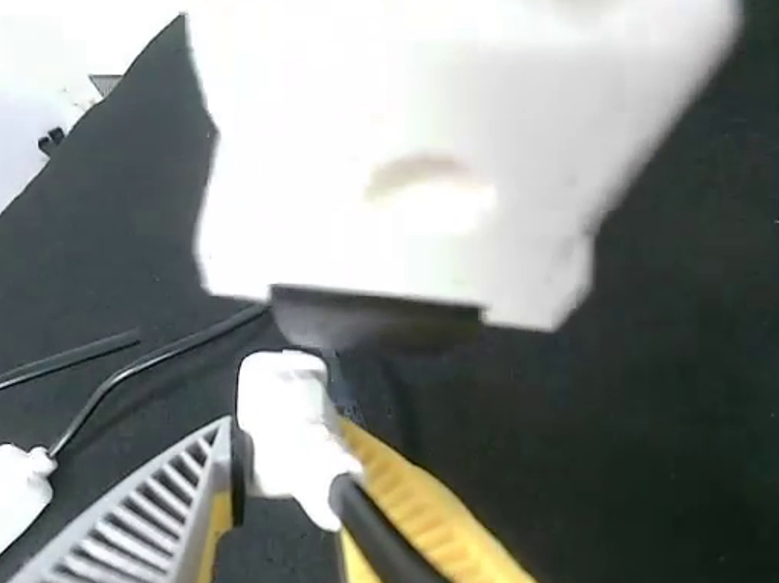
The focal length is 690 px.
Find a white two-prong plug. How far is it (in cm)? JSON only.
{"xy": [277, 402], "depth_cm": 12.2}
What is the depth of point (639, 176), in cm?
24.1
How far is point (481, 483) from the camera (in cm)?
20.4
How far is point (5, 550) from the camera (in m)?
0.269
